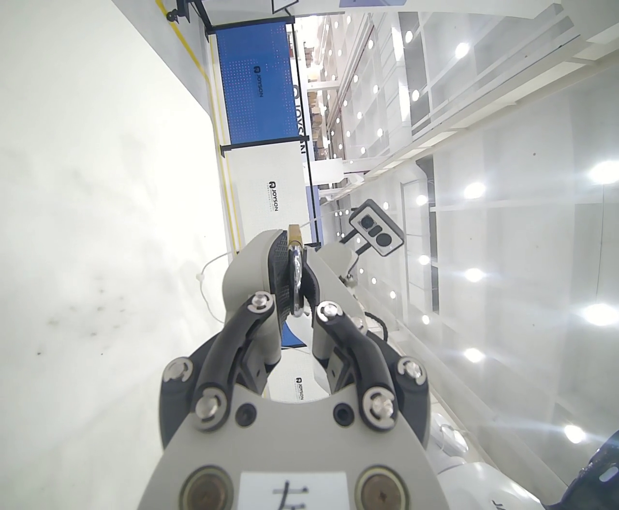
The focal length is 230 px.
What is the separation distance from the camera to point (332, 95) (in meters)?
7.846

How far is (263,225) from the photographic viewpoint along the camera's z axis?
122.41 inches

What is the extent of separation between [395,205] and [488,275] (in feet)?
10.429

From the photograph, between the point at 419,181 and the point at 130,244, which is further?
the point at 419,181

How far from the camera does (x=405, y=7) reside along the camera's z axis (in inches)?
98.48

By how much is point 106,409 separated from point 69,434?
0.143 ft

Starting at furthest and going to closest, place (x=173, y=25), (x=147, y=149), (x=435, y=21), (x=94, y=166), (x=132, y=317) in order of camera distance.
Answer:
1. (x=435, y=21)
2. (x=173, y=25)
3. (x=147, y=149)
4. (x=132, y=317)
5. (x=94, y=166)

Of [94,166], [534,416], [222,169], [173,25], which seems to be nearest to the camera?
[94,166]

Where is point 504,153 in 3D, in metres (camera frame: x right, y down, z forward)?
(3.783, -1.876, 4.041)

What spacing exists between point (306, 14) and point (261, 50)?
719 millimetres

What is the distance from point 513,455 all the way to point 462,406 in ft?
4.518

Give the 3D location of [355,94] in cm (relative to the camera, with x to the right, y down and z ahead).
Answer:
(189.5, -549.1, 773.0)

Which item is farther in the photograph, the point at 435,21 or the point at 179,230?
the point at 435,21

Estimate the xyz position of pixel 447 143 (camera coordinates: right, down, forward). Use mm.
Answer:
(3333, -2543, 5093)

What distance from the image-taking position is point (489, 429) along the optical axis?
16.378ft

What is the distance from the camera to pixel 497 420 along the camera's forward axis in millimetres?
4790

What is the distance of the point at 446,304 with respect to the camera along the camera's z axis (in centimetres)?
580.2

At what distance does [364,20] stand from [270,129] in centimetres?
687.0

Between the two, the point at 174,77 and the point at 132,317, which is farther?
the point at 174,77

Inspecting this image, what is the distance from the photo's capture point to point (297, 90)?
106.69 inches

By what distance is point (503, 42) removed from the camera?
11.241 ft

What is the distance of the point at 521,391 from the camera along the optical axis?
14.079 ft

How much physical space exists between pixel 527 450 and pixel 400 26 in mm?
10255
